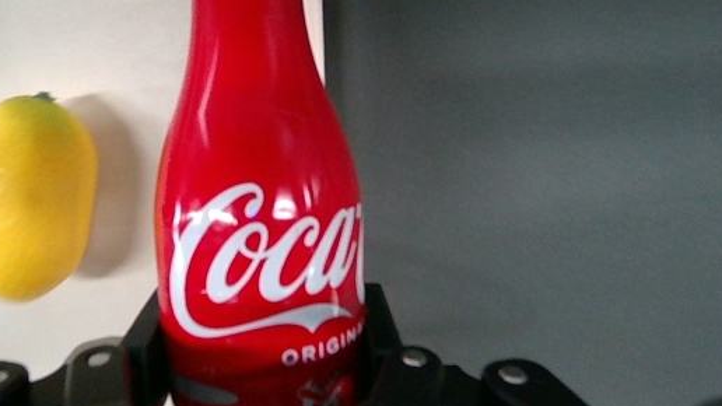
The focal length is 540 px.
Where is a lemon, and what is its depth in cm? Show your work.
Location: (24, 198)
Endpoints: (8, 300), (34, 97)
Apparent span = sqrt((34 - 8)**2 + (300 - 97)**2) = 205 px
Real span ~ 7.8 cm
Distance = focal length * real span / apparent span = 540 * 7.8 / 205 = 20.5 cm
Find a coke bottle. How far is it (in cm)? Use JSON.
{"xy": [259, 179], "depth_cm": 11.0}
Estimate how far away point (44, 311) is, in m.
0.25
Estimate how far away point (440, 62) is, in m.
0.23
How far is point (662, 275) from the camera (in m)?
0.24
